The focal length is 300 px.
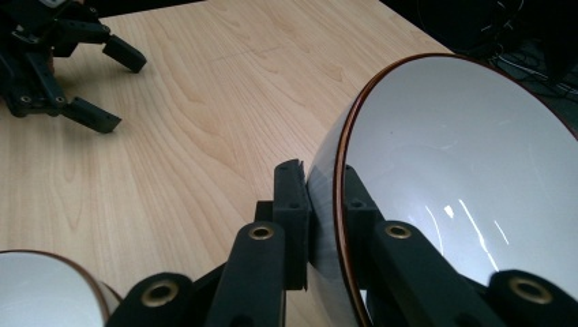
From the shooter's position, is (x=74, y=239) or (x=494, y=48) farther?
(x=494, y=48)

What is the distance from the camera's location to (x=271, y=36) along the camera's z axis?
1.323ft

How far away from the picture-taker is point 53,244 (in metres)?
0.215

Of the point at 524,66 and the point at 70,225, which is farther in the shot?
the point at 524,66

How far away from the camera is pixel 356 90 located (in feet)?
1.134

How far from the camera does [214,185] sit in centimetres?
25.5

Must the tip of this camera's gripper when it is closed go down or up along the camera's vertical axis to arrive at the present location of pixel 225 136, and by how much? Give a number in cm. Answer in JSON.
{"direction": "up", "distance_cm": 3.2}

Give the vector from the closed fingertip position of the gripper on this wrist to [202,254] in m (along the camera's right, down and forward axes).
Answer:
(-0.072, 0.061, 0.106)

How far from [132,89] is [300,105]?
185 mm

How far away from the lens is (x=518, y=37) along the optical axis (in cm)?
155.2

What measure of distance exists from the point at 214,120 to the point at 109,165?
103 mm

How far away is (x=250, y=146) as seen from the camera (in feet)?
0.933

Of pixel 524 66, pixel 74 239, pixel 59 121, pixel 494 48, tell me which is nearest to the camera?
pixel 74 239

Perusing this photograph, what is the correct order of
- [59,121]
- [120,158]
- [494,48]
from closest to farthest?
1. [120,158]
2. [59,121]
3. [494,48]

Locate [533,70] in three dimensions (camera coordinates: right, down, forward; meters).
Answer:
(1.360, -0.517, 1.631)

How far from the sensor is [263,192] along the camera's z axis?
25.4 centimetres

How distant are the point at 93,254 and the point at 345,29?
40.4 centimetres

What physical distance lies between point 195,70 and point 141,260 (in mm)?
227

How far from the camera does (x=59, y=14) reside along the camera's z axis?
0.799ft

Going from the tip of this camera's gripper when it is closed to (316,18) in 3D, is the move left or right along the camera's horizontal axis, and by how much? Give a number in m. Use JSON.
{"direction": "right", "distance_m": 0.034}

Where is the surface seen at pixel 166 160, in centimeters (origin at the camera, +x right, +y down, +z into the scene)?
(-11.1, -0.3, 26.9)

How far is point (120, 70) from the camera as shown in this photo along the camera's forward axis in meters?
0.342

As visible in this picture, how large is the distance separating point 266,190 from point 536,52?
2.056 meters

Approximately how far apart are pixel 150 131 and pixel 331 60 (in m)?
0.233

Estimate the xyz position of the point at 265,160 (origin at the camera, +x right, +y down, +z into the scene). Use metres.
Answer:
(-0.022, -0.003, 0.276)

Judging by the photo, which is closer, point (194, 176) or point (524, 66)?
point (194, 176)

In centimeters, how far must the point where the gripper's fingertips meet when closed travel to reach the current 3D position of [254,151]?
17.3
